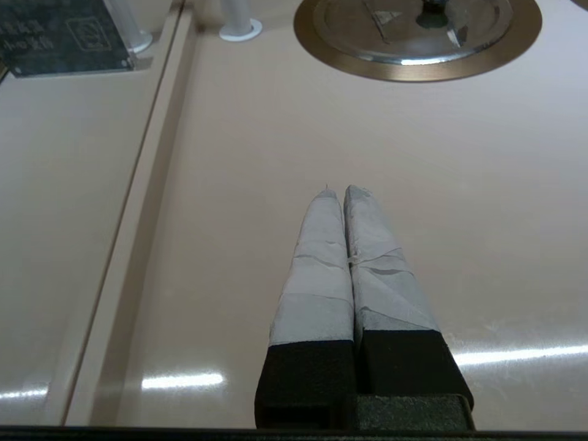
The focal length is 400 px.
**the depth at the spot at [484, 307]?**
26.2 cm.

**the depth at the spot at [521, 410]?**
22.2 cm.

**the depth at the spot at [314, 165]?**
36.1 cm.

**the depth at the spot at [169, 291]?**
29.6 cm.

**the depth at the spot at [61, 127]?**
44.4 cm.

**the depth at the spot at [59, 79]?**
51.1 cm.

